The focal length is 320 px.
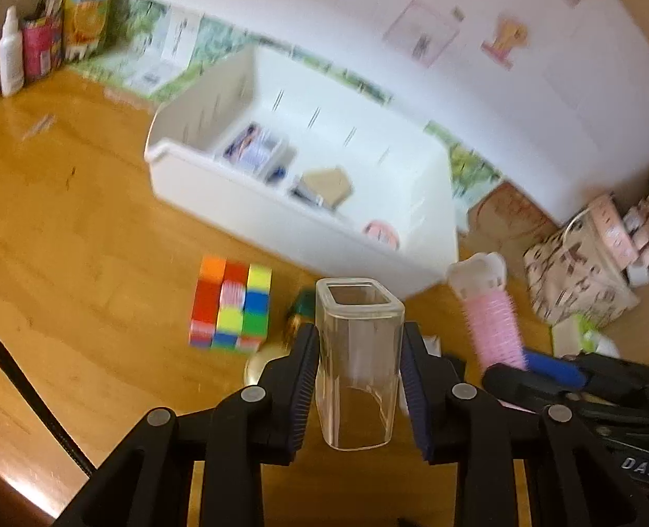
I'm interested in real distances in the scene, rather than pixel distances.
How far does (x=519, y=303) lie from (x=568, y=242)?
137 millimetres

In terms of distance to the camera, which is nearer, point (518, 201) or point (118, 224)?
point (118, 224)

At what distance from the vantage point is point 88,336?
0.671ft

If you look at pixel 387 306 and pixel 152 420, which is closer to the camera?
pixel 152 420

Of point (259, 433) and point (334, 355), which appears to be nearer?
point (259, 433)

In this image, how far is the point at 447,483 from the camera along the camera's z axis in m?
0.26

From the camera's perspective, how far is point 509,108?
349 mm

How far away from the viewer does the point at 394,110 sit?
0.40m

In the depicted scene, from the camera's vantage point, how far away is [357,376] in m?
0.11

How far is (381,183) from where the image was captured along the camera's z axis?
0.45 meters

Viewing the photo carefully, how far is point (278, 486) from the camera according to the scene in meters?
0.21

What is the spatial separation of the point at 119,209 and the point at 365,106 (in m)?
0.33

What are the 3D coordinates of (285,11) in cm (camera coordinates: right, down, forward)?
(-6.0, -32.2, 31.7)

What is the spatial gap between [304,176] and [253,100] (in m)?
0.17

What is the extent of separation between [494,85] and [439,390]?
0.42m

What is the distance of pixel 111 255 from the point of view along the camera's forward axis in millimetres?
244

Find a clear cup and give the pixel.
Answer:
(358,360)

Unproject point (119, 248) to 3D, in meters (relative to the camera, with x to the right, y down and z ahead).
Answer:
(-0.188, -0.012, 0.250)
